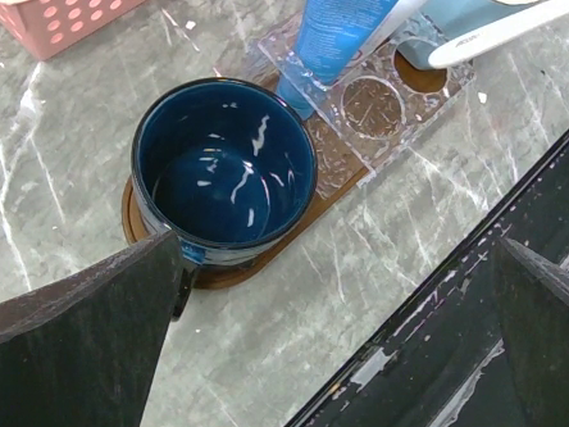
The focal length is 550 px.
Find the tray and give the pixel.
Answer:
[223,273]

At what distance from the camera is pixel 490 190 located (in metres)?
0.432

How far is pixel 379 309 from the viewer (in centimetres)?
38.9

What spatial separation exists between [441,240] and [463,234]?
0.020 meters

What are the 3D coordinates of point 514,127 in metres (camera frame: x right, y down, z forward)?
(0.198, -0.074, 0.452)

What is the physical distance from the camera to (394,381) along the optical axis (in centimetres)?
37.8

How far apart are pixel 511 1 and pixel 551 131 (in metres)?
0.192

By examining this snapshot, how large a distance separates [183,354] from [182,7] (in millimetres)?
246

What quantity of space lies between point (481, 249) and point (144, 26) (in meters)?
0.300

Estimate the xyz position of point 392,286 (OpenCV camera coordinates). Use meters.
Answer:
(0.078, 0.052, 0.395)

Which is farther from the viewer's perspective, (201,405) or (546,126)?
(546,126)

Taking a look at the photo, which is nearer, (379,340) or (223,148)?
(223,148)

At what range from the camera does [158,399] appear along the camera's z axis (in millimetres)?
348

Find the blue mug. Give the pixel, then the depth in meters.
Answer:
[223, 173], 0.348 meters

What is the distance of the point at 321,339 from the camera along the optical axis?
0.375 m

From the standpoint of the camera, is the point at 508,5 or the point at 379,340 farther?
the point at 379,340

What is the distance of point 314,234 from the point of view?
0.392 meters

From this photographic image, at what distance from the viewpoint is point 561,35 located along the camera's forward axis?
19.37 inches

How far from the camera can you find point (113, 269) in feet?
0.385
